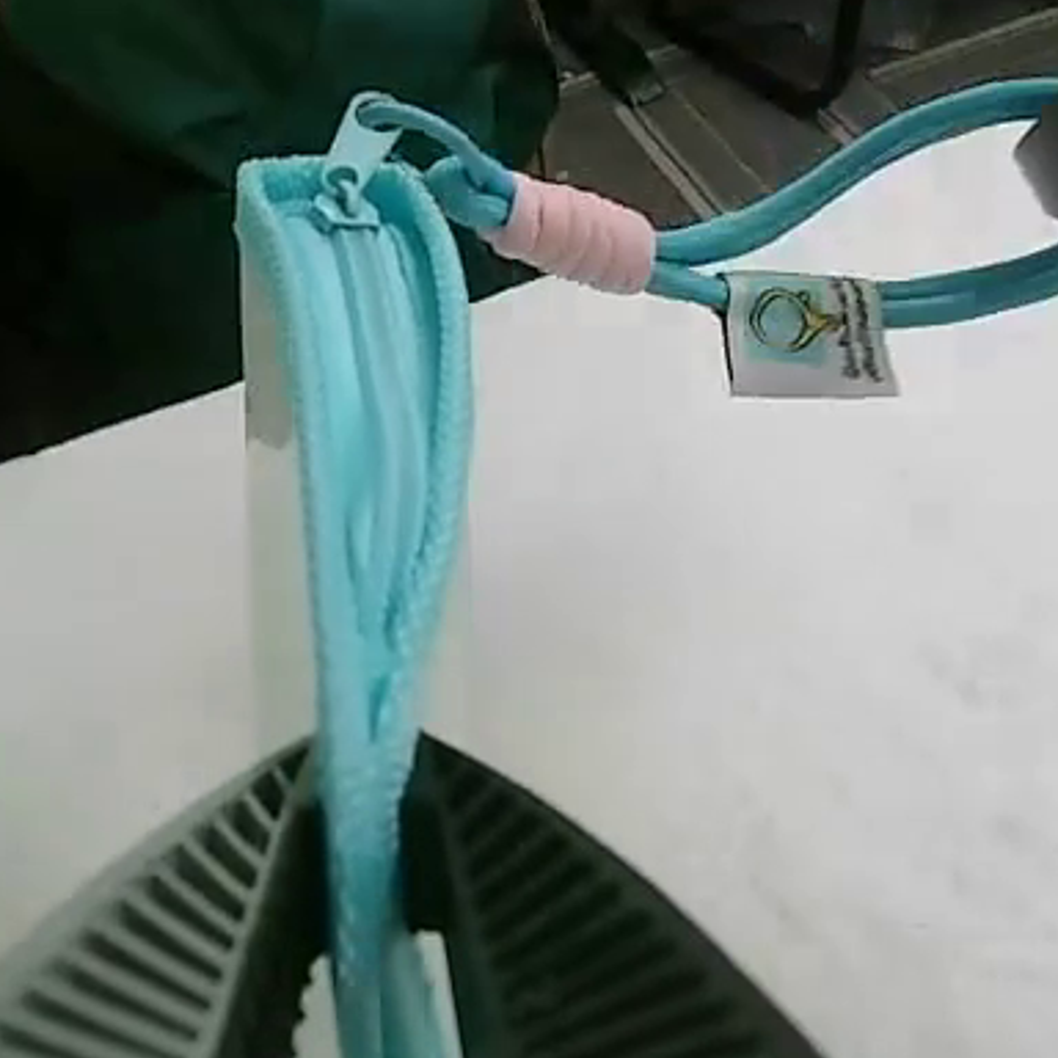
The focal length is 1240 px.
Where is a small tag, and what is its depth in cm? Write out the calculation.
Location: (808, 334)
Endpoints: (725, 334), (883, 334)
Size in pixels = 883 − 725 = 158 px
Actual size ≈ 3.1 cm
Distance = focal length × actual size / size in pixels = 1240 × 3.1 / 158 = 24.3 cm
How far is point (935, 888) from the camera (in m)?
0.353
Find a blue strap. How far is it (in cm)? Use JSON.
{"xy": [921, 213], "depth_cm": 53.3}
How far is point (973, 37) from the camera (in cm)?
172.8
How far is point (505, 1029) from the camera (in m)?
0.092
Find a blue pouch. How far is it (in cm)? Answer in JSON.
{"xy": [373, 450], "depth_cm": 14.1}
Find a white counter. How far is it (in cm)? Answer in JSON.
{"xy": [976, 753], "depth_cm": 37.6}
